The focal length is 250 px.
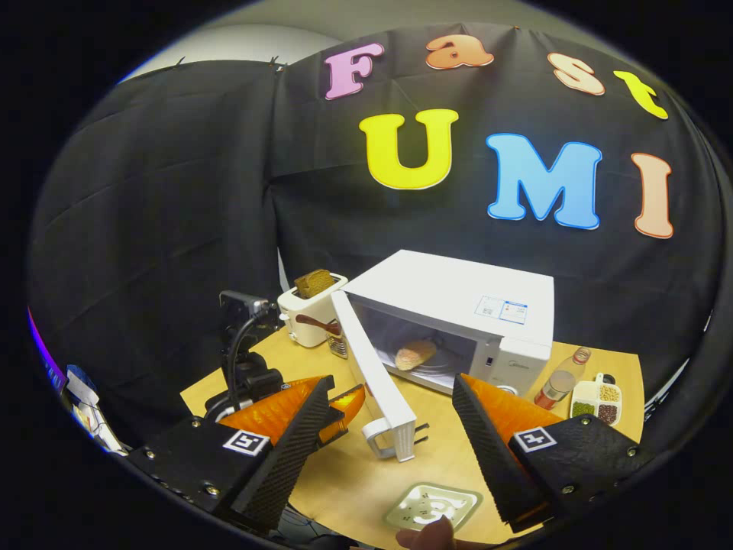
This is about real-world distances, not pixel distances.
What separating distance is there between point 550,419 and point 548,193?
26.62 inches

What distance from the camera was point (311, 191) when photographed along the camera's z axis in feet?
2.920

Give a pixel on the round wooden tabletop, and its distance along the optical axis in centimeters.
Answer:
[433,458], 31.2 centimeters

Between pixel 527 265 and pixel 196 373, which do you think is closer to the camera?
pixel 527 265

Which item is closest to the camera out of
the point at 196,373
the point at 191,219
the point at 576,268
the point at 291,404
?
the point at 291,404

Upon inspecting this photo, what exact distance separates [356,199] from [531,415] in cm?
84.8

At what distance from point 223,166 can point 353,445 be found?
111.8 centimetres

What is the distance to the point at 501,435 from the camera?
0.221ft

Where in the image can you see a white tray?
(597, 401)

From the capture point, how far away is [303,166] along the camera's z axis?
33.68 inches

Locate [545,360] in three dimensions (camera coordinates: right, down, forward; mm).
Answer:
(243, 134, 249)

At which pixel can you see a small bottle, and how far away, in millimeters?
(561,380), 284 millimeters

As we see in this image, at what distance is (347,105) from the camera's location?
2.228 feet

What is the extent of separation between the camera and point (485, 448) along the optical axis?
7.0 cm

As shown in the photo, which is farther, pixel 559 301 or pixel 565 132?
pixel 559 301

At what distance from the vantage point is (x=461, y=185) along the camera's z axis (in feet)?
2.070

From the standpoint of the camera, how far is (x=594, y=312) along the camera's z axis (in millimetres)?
500

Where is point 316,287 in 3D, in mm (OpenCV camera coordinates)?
(-139, 39, 663)

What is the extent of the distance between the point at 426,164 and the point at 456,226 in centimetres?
23.7

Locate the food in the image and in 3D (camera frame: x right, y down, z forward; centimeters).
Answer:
(415, 354), at (10.4, 19.3, 49.2)

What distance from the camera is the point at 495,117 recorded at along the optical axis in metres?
0.476

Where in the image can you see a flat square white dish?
(433, 506)

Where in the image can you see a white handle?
[379, 441]
